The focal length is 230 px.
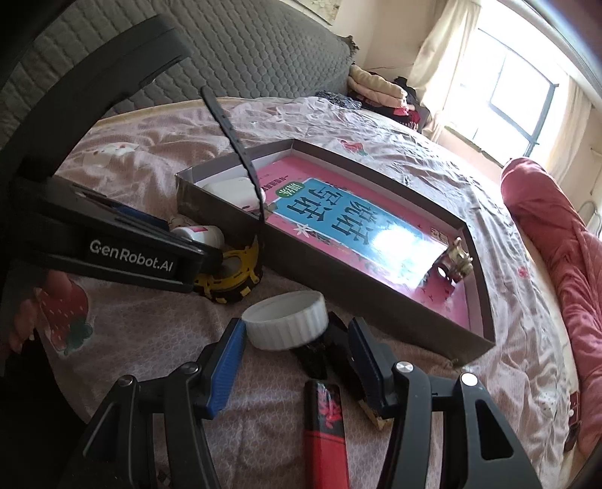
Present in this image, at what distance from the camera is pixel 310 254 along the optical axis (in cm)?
14.9

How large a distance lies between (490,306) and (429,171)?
47.3cm

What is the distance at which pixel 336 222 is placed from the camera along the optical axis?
0.228 meters

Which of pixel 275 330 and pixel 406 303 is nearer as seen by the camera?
pixel 275 330

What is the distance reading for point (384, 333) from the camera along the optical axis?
0.156 metres

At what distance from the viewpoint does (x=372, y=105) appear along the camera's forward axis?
1.469m

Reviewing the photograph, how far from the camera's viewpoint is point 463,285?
207mm

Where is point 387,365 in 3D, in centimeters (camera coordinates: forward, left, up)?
(7.6, -3.3, -3.8)

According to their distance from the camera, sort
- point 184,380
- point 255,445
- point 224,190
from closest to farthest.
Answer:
1. point 184,380
2. point 255,445
3. point 224,190

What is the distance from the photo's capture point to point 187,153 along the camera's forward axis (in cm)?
28.0

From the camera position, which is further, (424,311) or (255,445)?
(424,311)

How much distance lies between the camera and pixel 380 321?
0.154 m

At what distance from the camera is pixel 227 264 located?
15.9 centimetres

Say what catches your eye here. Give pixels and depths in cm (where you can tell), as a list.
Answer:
- red quilt [556,240]
- white ribbed cap [285,323]: 11.1 cm
- small brass figurine [456,259]: 18.1 cm
- red-and-black lighter [325,413]: 10.3 cm

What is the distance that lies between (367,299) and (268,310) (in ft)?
0.214

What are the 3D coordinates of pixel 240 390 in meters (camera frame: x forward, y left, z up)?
(0.107, 0.031, -0.067)

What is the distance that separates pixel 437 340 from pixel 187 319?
17.0 cm

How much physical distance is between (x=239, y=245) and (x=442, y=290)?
0.194 metres
